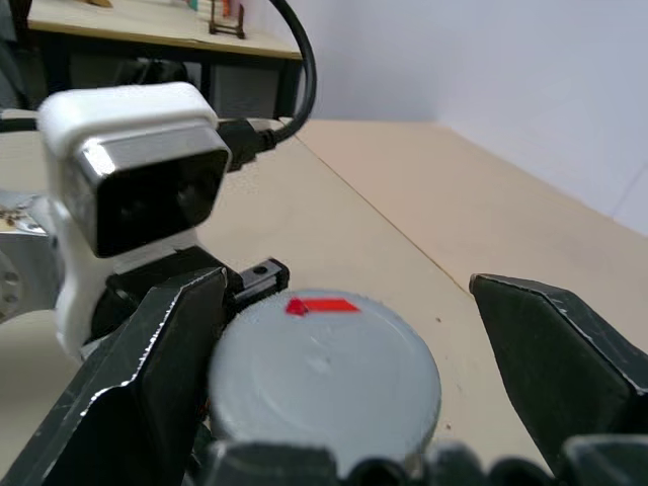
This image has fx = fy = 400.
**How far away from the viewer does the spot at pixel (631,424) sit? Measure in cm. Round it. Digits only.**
6

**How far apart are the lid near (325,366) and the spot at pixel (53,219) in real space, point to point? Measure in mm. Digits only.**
101

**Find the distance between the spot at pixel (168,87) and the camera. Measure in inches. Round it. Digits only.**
5

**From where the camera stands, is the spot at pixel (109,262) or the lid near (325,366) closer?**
lid near (325,366)

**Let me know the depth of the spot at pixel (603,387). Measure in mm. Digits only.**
60

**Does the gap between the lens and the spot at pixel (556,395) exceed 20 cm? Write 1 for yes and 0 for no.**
0

